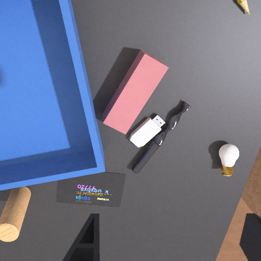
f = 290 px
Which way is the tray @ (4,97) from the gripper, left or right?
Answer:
Relative to the gripper, the tray @ (4,97) is on the left.
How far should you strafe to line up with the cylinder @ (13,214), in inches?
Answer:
Centering the tool tip on the cylinder @ (13,214) calls for a sideways translation of 5.0 in to the left.
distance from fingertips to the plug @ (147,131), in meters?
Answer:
The Euclidean distance from the gripper fingertips to the plug @ (147,131) is 0.215 m.
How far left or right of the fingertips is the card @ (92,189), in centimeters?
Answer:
Measured left/right from the fingertips, the card @ (92,189) sits 4.0 cm to the left.
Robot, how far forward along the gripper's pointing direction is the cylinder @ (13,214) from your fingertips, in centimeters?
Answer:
Along the tool axis, the cylinder @ (13,214) sits beyond the tool tip by 16.1 cm.
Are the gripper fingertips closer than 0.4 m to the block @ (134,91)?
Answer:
yep
